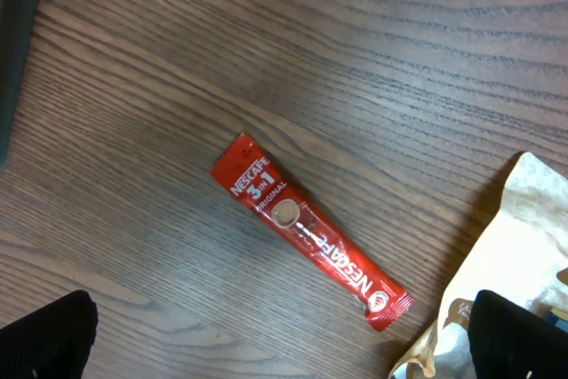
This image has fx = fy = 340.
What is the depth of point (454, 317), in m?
0.22
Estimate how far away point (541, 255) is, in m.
0.18
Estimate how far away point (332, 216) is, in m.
0.22
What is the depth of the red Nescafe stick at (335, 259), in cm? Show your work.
Physical size: about 15.6 cm
Edges: (225, 151), (396, 319)
Apparent size = sqrt((396 - 225)^2 + (319 - 151)^2) = 240 px
Depth = focal length * physical size / apparent size = 340 * 15.6 / 240 = 22.1 cm
